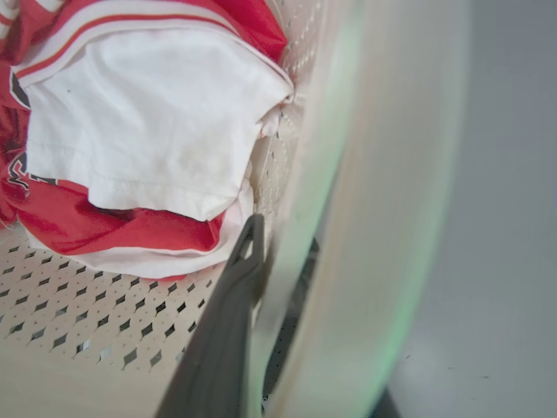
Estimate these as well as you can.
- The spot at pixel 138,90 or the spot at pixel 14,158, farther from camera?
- the spot at pixel 14,158
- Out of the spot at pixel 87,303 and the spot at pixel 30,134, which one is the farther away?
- the spot at pixel 87,303
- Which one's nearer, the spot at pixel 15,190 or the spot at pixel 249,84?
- the spot at pixel 249,84
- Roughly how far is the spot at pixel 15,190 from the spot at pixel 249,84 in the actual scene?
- 7.0 in
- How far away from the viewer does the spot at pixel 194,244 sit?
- 7.3 in
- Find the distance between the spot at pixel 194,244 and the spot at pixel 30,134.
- 4.5 in
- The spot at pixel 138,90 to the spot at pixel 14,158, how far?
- 4.2 in
